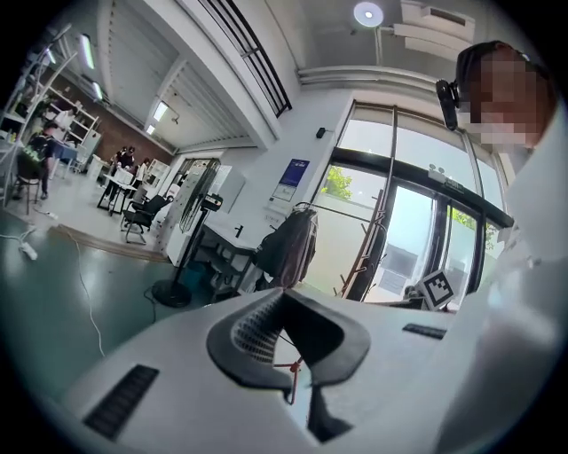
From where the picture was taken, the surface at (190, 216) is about 1.05 m away.
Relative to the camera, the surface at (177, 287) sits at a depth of 1.13 m.
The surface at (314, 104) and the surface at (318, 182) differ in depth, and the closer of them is the surface at (318, 182).
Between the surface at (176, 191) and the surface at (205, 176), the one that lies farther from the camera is the surface at (176, 191).
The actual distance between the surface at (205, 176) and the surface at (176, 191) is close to 3.00 m.
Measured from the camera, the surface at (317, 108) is 2.13 m away.
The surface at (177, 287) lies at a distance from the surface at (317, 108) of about 3.63 m.
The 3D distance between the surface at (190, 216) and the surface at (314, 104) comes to 3.10 m.
